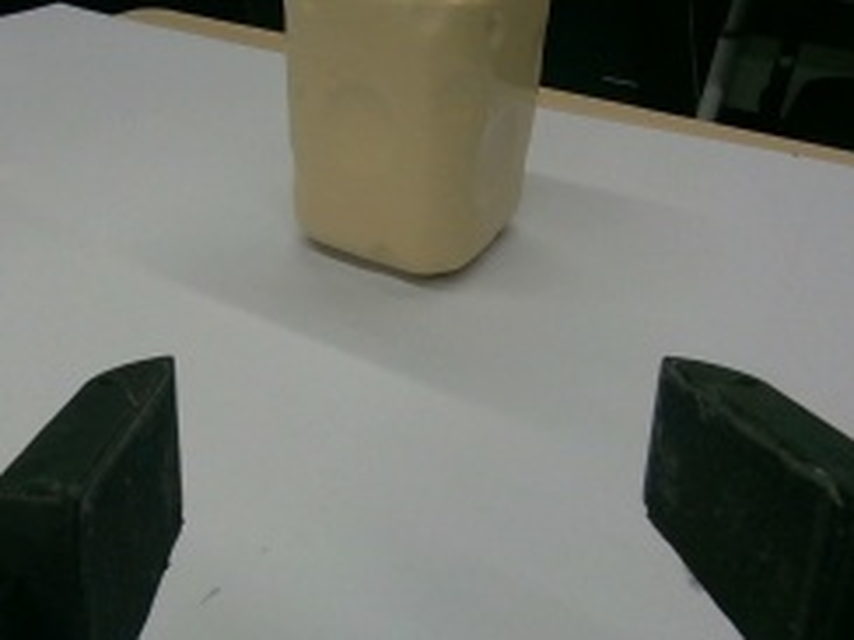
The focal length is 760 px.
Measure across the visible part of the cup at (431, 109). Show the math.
Physical size ≈ 9.4 cm
Endpoints: (292, 94), (529, 120)
Size in pixels = √((529 - 292)² + (120 - 94)²) = 238 px
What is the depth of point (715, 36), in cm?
168.4
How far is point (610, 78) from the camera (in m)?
2.02
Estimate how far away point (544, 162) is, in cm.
40.8
